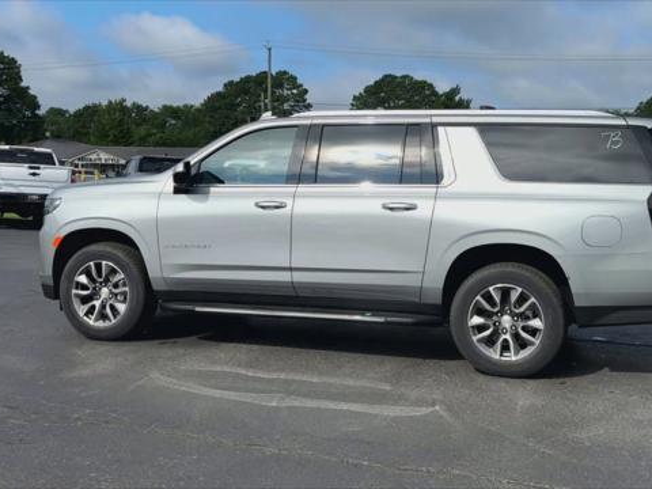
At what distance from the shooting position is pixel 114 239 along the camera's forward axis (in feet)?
21.1

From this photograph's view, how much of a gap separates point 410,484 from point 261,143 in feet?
10.5

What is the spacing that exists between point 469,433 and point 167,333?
337cm

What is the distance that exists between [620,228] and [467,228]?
1.02 m

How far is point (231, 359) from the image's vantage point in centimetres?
593

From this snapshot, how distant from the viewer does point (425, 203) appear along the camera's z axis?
5374mm

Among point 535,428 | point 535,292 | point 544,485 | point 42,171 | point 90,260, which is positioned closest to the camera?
point 544,485

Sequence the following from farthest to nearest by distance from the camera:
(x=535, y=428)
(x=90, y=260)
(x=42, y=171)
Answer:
(x=42, y=171) > (x=90, y=260) > (x=535, y=428)

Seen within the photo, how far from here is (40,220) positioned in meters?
19.5

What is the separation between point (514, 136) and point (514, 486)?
8.77 ft

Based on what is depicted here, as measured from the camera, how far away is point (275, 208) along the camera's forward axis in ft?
18.8

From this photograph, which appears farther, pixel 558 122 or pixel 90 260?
pixel 90 260

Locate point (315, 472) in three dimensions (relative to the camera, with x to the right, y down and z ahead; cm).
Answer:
(-5, 115, 381)

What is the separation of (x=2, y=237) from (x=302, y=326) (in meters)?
11.1

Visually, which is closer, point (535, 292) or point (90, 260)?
point (535, 292)

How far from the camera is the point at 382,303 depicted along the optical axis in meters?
5.55

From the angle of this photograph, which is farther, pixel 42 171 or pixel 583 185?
pixel 42 171

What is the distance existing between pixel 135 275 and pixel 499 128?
3.12 m

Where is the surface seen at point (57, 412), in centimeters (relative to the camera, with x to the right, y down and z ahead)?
(-164, 103, 471)

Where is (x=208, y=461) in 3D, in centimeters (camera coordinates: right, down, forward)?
(-61, 113, 396)

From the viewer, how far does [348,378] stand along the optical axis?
541cm

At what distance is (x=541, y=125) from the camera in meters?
5.34

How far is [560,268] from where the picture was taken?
5.24 m
